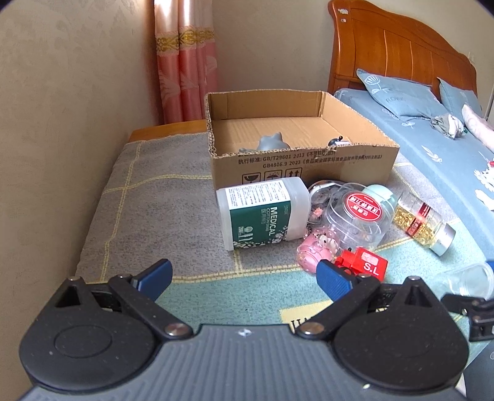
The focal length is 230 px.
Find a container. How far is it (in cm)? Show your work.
Position in the image: (268, 212)
Edges: (221, 220), (310, 205)
Apparent span = √((310 − 221)² + (220 − 205)²) = 90 px
Physical span ≈ 8.2 cm
Distance from the camera = focal length × physical span / apparent span = 230 × 8.2 / 90 = 21.0 cm
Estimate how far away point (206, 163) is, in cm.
34.0
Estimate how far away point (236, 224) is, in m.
0.200
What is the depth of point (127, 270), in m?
0.210
